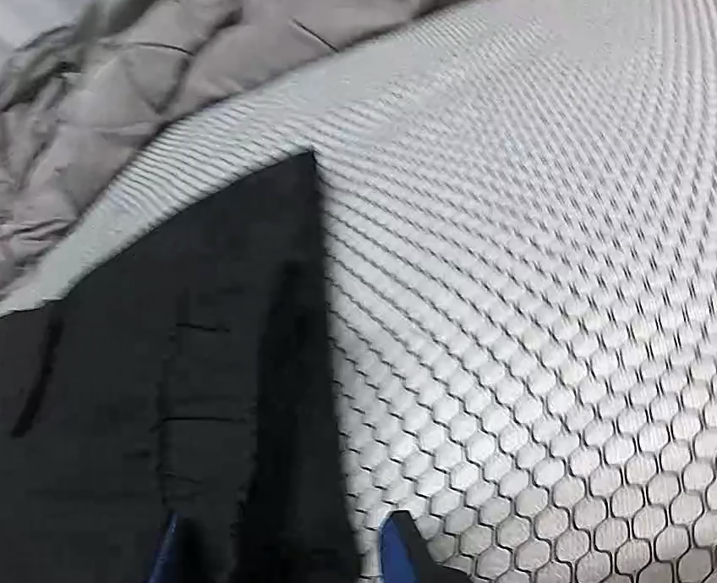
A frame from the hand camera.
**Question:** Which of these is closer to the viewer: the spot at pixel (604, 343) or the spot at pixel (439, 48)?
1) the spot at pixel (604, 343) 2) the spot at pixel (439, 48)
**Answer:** 1

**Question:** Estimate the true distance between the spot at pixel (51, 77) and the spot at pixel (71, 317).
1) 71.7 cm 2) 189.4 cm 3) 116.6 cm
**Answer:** 1

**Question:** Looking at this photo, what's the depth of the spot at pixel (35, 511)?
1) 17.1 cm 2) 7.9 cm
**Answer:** 1

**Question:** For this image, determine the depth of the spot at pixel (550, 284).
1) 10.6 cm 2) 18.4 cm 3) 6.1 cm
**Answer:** 2

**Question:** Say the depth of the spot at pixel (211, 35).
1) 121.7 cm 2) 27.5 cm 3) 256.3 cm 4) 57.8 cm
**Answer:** 4

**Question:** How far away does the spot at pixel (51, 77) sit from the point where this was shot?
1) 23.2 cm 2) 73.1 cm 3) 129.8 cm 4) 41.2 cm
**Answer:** 2

